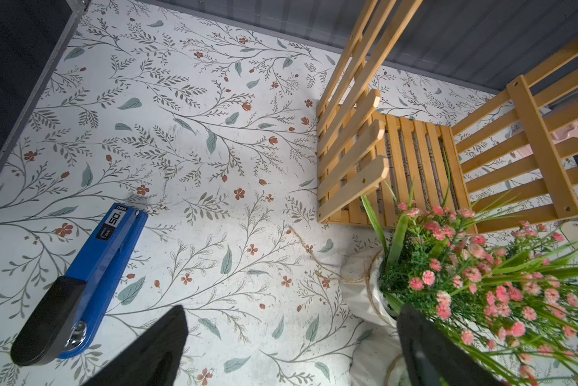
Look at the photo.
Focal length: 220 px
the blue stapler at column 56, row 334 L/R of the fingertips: left
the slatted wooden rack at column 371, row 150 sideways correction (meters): right: 0.08
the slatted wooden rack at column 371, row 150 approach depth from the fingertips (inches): 6
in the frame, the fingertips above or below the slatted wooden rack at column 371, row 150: below
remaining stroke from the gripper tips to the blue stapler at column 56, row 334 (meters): 0.05
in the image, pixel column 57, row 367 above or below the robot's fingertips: below
